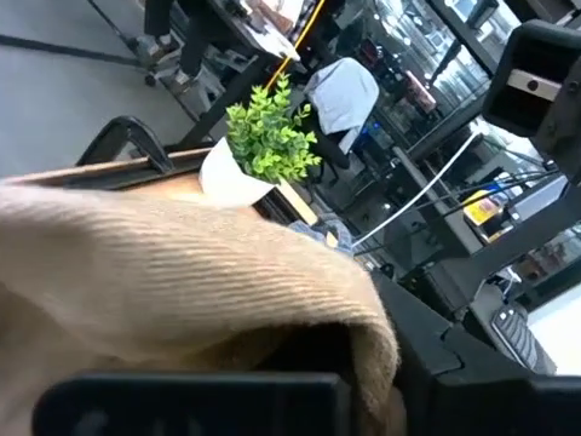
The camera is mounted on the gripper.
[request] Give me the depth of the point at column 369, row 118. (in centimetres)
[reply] about 341.1 cm
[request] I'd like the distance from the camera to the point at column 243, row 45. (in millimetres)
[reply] about 1859 mm
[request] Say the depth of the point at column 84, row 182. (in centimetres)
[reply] about 37.5 cm
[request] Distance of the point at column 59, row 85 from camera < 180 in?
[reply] yes
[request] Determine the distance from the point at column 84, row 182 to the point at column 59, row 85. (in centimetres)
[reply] about 196.8 cm
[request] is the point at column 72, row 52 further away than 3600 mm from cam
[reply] no
